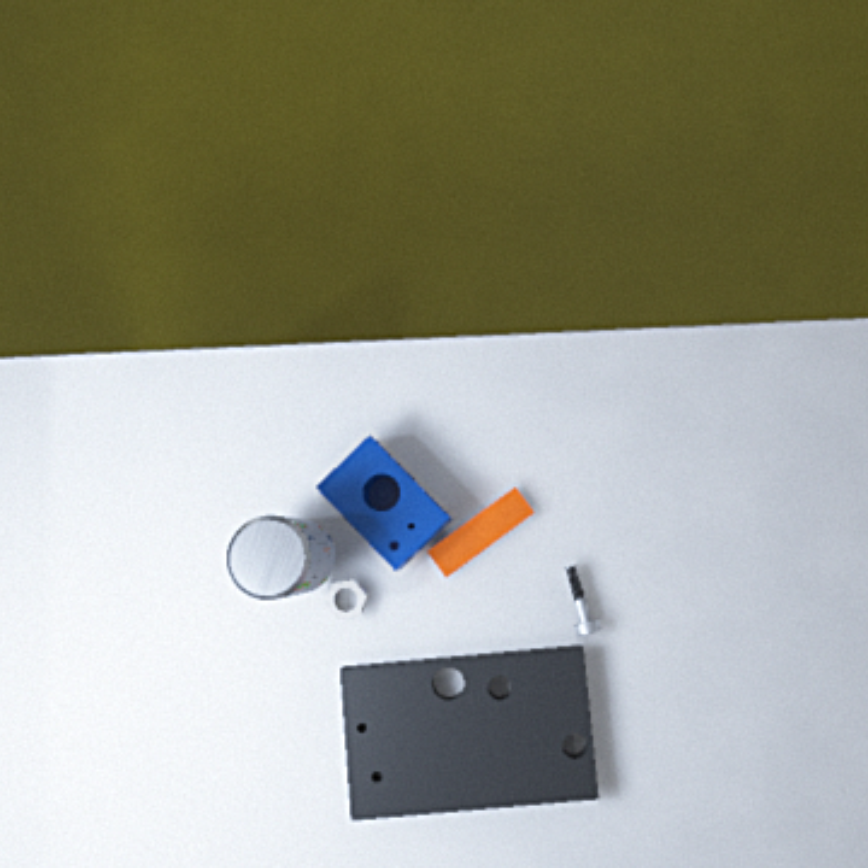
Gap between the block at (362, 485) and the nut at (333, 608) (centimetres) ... 3.4cm
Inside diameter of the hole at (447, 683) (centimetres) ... 2.8cm
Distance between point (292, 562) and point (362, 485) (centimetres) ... 10.9cm
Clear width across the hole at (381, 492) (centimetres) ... 3.2cm
